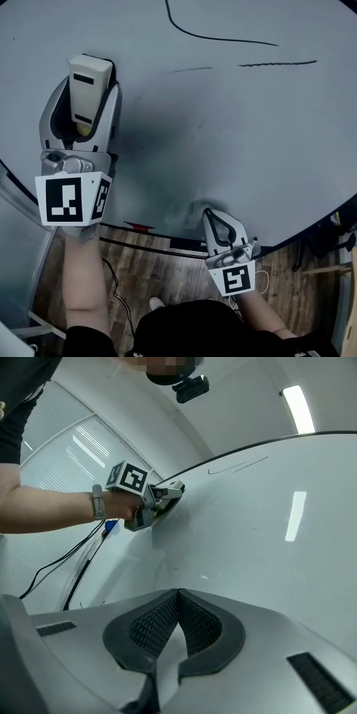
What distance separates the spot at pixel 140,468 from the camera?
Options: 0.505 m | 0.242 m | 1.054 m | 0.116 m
0.242 m
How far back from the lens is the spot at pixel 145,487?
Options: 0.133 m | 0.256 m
0.256 m
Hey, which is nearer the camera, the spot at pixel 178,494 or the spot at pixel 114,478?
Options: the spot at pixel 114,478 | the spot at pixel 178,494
the spot at pixel 114,478
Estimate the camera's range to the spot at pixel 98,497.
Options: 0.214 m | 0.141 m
0.214 m
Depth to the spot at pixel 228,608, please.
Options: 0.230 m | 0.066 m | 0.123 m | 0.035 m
0.066 m
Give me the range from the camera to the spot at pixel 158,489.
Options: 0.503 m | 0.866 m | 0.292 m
0.292 m
